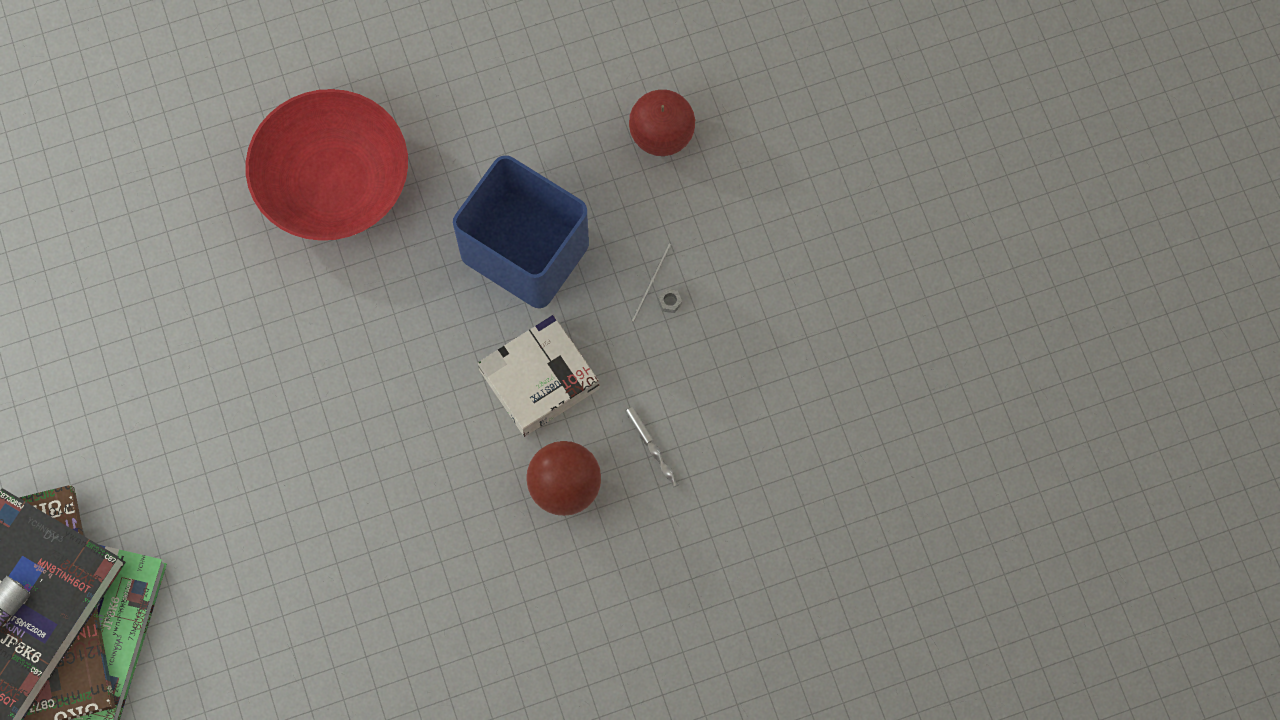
Prompt: Distance of the bowl near (326, 164) from the lens?
a) 1.88 meters b) 3.97 meters c) 0.89 meters
Response: a

Prompt: Depth of the ball near (563, 478) from the viewer?
a) 6.51 meters b) 12.63 meters c) 3.35 meters d) 1.73 meters
Response: d

Prompt: Give me the direct distance from the bowl near (326, 164) to the ball near (563, 478).
a) 0.40 meters b) 0.09 meters c) 0.84 meters d) 0.19 meters
Response: a

Prompt: What's the camera's distance to the surface at (151, 267)?
a) 1.17 meters b) 0.74 meters c) 1.85 meters
Response: c

Prompt: The surface at (275, 170) is how far from the camera?
a) 7.97 meters b) 1.86 meters c) 3.85 meters d) 0.90 meters
Response: b

Prompt: What distance separates the surface at (321, 565) from the camera?
a) 1.77 meters b) 3.20 meters
Response: a

Prompt: Depth to the surface at (58, 506), please.
a) 0.38 meters b) 1.75 meters c) 0.82 meters
Response: b

Prompt: Quick check: how far is the surface at (151, 267) from the surface at (179, 461)?
a) 0.04 meters b) 0.09 meters c) 0.39 meters d) 0.19 meters
Response: d

